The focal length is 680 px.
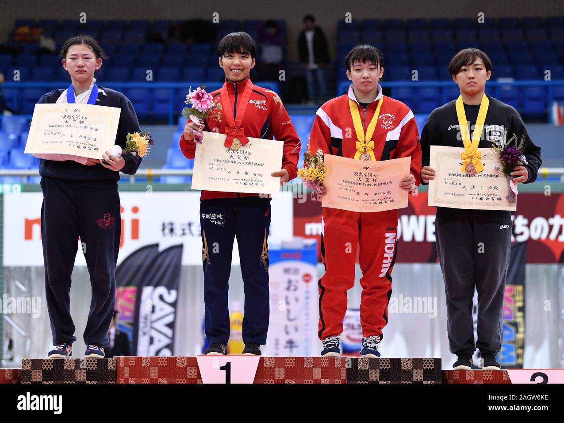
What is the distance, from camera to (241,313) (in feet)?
22.2

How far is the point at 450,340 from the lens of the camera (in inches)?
152

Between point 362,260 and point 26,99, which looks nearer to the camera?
point 362,260

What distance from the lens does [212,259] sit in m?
3.85

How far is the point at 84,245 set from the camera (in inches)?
150

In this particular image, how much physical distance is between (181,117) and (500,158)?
6.84 m

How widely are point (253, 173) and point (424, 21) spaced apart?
1084 cm

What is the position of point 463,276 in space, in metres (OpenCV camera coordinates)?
(1.04, 0.37, 3.87)

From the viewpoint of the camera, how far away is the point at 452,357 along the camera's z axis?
6655 millimetres

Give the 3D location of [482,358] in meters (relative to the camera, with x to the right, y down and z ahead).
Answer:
(1.13, 0.83, 3.84)

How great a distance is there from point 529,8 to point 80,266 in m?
11.2

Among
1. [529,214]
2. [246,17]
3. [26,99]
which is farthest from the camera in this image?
[246,17]

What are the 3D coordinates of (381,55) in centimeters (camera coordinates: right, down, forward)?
(56, -89, 385)

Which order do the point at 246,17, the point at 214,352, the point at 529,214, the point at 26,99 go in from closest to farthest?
the point at 214,352 → the point at 529,214 → the point at 26,99 → the point at 246,17

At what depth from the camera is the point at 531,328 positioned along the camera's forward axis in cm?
674

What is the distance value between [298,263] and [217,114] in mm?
2811

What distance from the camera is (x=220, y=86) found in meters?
9.98

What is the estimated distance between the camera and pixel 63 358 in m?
3.35

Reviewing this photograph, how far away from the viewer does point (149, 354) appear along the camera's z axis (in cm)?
672

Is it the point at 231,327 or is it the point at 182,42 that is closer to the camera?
the point at 231,327

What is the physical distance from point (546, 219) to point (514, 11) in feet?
29.3

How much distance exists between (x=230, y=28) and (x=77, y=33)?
9.71 feet

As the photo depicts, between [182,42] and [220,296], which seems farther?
[182,42]
